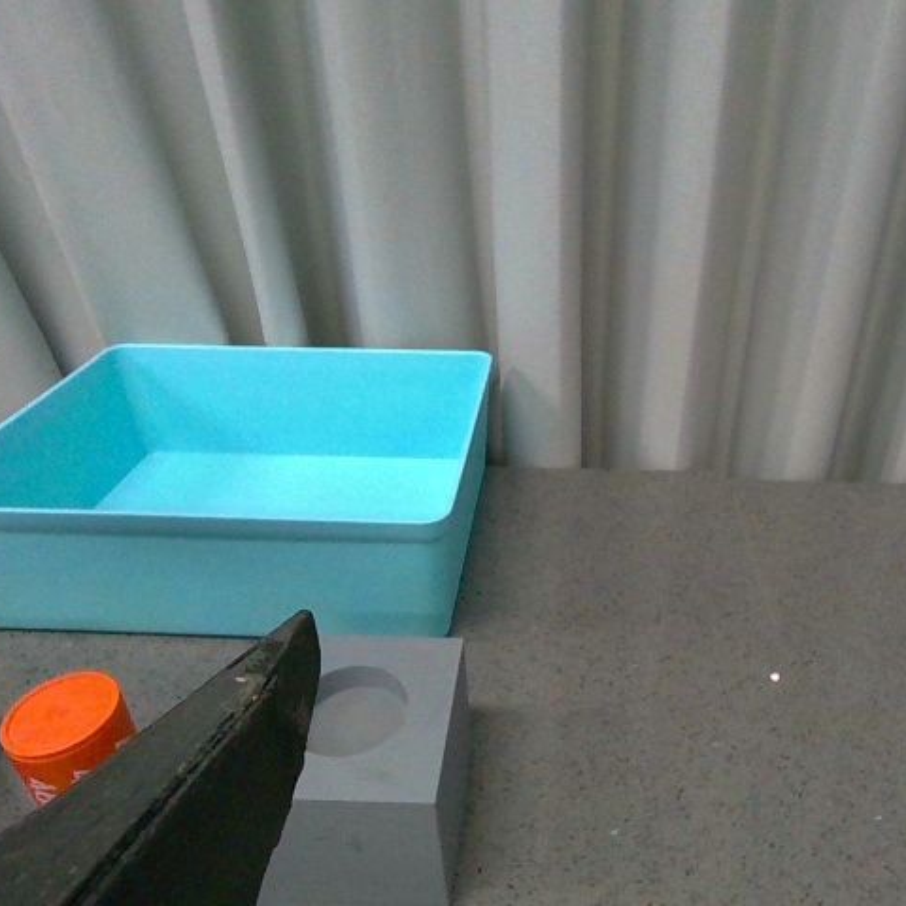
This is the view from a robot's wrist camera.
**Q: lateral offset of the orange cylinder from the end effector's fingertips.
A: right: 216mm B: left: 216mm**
B

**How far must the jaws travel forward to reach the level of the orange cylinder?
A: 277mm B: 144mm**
B

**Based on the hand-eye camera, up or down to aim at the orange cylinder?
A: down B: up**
A

